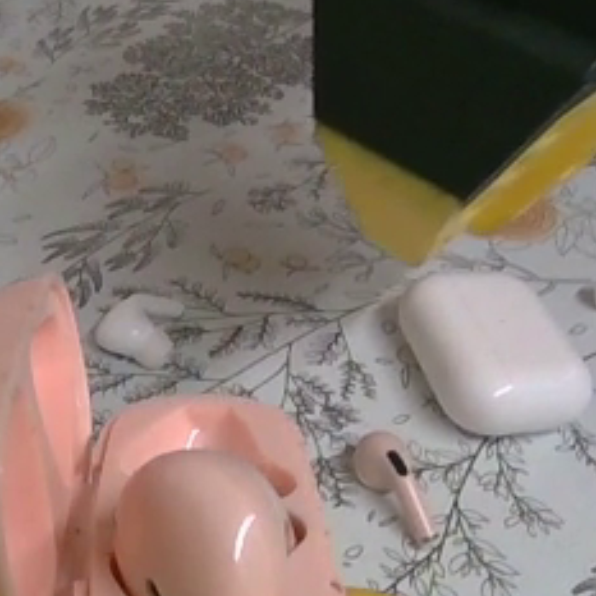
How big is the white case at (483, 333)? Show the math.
Physical size ≈ 5.5 cm
Edge pixels: (449, 271), (538, 432)
Apparent size = √((538 − 449)² + (432 − 271)²) = 184 px
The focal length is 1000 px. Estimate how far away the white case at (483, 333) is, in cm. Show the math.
Distance from the camera = focal length × physical size / apparent size = 1000 × 5.5 / 184 = 29.9 cm
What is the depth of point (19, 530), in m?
0.066
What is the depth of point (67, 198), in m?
0.361
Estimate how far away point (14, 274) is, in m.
0.324
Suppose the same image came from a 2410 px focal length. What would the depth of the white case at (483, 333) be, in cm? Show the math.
Distance from the camera = focal length × physical size / apparent size = 2410 × 5.5 / 184 = 72.0 cm
